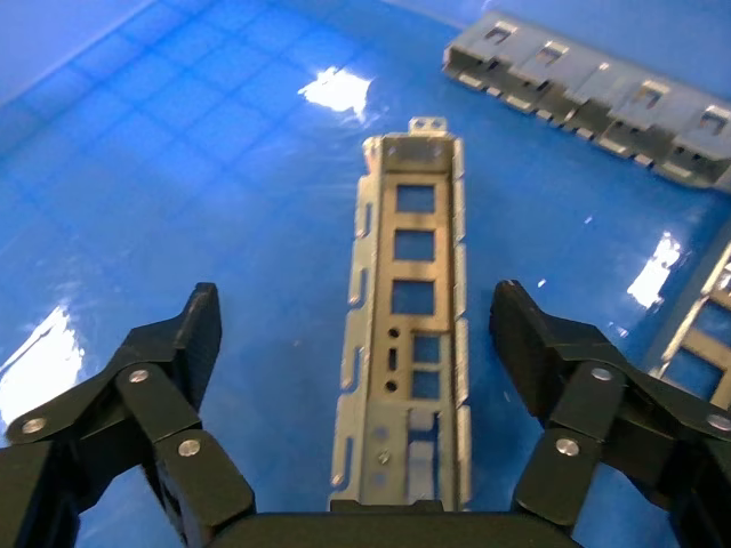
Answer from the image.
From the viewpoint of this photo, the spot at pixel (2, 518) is 0.072 m away.
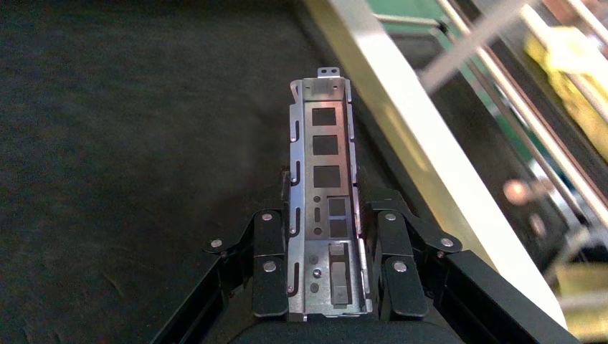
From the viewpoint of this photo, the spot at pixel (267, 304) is 0.082 m away.
